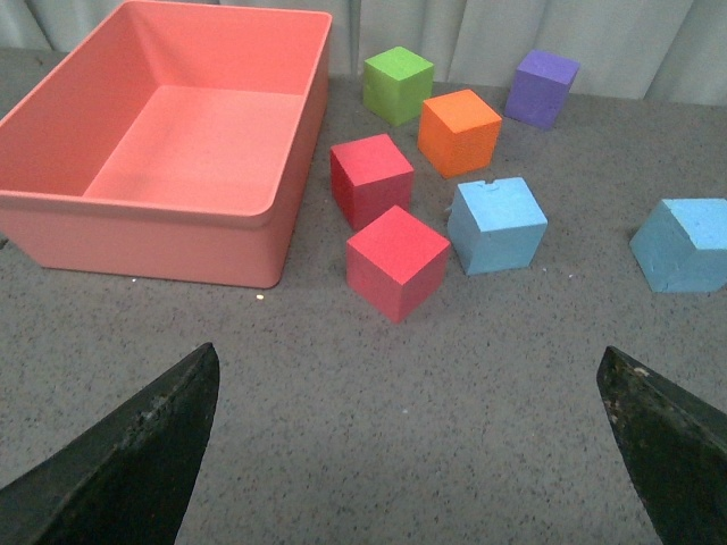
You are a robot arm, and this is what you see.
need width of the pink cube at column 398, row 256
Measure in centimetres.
8.2 cm
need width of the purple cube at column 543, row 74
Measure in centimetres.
6.2 cm
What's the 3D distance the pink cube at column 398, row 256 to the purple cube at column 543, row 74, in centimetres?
33.2 cm
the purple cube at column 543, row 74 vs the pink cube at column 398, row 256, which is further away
the purple cube
